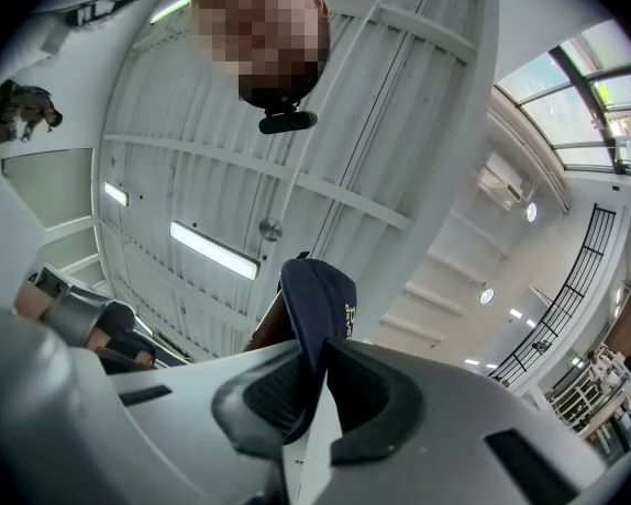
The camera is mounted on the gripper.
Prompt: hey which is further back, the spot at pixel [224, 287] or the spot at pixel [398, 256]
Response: spot at pixel [224, 287]

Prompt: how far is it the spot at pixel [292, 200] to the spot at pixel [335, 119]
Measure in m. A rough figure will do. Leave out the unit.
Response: 0.8

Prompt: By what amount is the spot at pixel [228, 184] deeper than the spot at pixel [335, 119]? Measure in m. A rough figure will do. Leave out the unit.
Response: 0.4

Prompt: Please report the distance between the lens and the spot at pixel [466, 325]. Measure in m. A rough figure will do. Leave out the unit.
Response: 4.4

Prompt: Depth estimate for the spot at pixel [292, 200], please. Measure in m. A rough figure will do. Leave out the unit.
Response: 1.6

